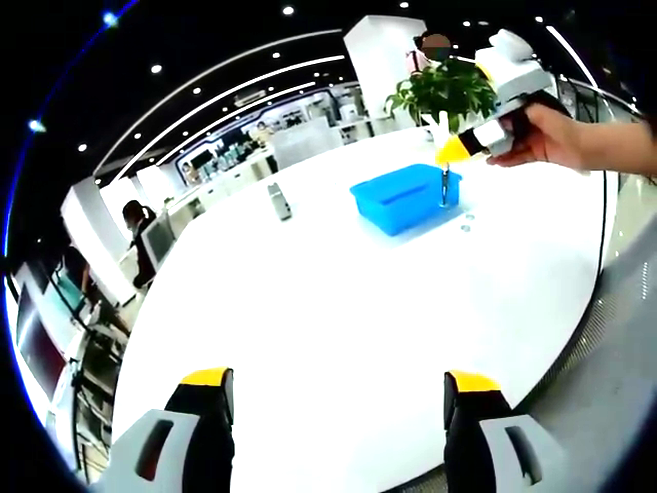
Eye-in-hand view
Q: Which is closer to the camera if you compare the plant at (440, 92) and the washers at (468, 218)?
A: the washers
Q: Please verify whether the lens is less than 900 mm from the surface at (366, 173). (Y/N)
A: Y
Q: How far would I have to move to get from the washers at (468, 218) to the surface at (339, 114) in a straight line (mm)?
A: Just about 3726 mm.
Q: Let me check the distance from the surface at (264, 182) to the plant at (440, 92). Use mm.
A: approx 805 mm
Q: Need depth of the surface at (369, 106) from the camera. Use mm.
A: Maybe 2915 mm.
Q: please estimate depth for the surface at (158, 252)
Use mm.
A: Its depth is about 1254 mm.
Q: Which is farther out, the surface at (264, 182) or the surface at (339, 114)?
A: The surface at (339, 114) is farther.
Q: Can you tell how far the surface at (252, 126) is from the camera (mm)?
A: About 4222 mm.
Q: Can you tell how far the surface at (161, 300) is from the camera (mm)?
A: Depth: 415 mm.
